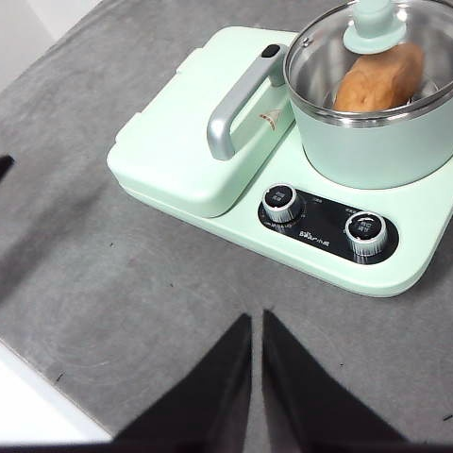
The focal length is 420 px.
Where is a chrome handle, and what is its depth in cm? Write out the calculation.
Pixel: (238, 104)
Edges: (210, 151), (284, 44)
Apparent size = √((284 - 210)² + (151 - 44)²) = 130 px
Physical size ≈ 13.3 cm
Depth = focal length · physical size / apparent size = 420 · 13.3 / 130 = 43.0 cm
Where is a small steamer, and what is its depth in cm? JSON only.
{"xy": [379, 142], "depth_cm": 33.8}
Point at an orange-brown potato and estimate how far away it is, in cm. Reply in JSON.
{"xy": [379, 78], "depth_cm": 35.1}
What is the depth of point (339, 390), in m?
0.08
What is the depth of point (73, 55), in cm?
81.9
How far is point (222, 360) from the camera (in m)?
0.09
